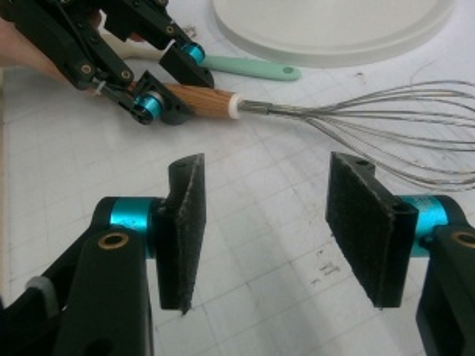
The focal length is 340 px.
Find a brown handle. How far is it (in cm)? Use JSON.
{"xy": [213, 102], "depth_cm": 22.0}
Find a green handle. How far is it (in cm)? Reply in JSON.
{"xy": [250, 67], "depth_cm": 25.7}
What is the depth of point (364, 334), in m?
0.15
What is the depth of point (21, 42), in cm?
21.1
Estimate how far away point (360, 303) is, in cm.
15.5
